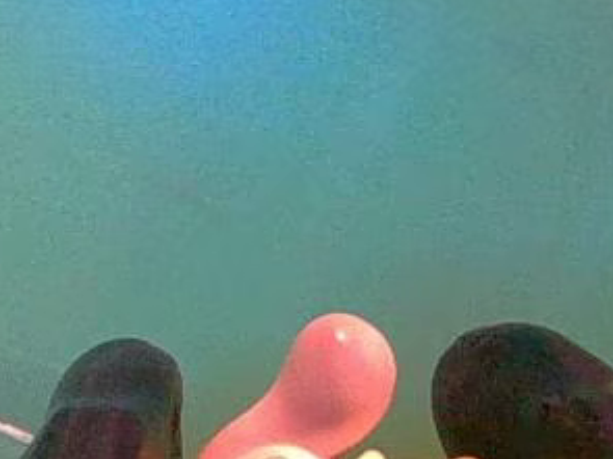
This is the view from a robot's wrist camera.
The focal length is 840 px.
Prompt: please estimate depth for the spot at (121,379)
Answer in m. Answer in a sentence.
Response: The spot at (121,379) has a depth from the camera of 0.084 meters.

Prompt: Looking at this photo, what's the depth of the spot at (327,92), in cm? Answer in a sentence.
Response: In this image, the depth of the spot at (327,92) is roughly 12.4 centimeters.

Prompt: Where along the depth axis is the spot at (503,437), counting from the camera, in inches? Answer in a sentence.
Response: The spot at (503,437) sits 3.1 inches from the camera.

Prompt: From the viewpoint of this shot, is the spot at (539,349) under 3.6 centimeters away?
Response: no

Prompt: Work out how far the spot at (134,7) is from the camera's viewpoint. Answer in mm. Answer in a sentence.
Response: The distance between the lens and the spot at (134,7) is 123 millimeters.

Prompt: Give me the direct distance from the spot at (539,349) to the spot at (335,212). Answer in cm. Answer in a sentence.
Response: The Euclidean distance from the spot at (539,349) to the spot at (335,212) measures 4.6 centimeters.

